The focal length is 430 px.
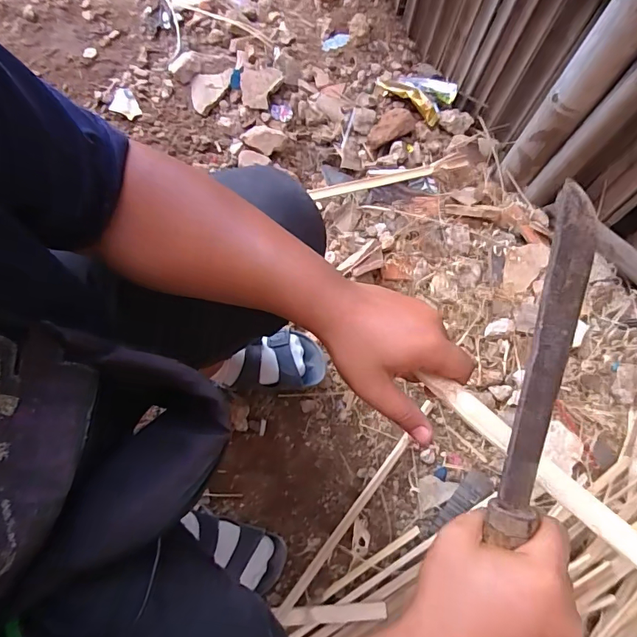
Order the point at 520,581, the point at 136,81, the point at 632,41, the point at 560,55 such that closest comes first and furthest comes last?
the point at 520,581 < the point at 632,41 < the point at 560,55 < the point at 136,81

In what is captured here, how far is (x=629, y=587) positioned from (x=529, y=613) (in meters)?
0.56

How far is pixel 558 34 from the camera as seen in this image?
75.9 centimetres

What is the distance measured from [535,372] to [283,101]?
86.3 cm

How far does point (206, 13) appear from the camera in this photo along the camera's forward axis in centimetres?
102.1

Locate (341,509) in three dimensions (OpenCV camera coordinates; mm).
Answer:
(39, 319, 732)

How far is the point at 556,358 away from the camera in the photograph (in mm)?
292

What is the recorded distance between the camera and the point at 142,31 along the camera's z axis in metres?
1.05

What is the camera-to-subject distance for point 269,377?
74.4 cm

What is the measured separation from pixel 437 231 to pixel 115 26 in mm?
944

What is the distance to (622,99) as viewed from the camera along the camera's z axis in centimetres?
65.7

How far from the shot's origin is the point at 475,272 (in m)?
0.82

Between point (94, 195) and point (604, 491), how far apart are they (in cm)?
81.1

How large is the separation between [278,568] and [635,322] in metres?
0.75

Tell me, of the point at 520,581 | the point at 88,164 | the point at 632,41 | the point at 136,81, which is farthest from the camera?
the point at 136,81

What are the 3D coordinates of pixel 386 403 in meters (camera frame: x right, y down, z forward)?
(0.054, 0.067, 0.346)

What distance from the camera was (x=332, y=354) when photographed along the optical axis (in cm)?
34.9

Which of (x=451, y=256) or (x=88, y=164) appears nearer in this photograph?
(x=88, y=164)

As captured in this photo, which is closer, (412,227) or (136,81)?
(412,227)

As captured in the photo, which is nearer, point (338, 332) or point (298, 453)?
point (338, 332)

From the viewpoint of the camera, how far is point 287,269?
1.134 ft

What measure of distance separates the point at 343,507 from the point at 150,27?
117.6 centimetres

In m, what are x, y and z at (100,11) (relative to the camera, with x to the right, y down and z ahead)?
(-0.543, -0.765, 1.061)
